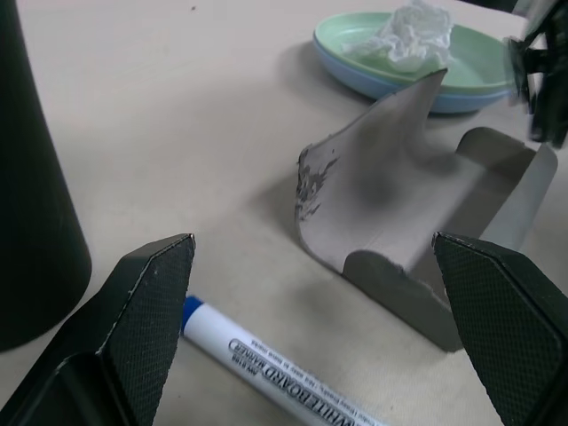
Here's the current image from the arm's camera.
Question: Guess how far point (185,398) is from the lens. Give it in inches.
Answer: ~4.6in.

Question: Point (142,297) and point (528,299): distance? Give it in inches.
Answer: ~2.9in.

Question: Now find how far point (376,373) is from point (264,143). Give it in inches.
Answer: ~6.0in.

Question: Depth to point (376,373), please. Give it in inches.
Answer: ~5.2in.

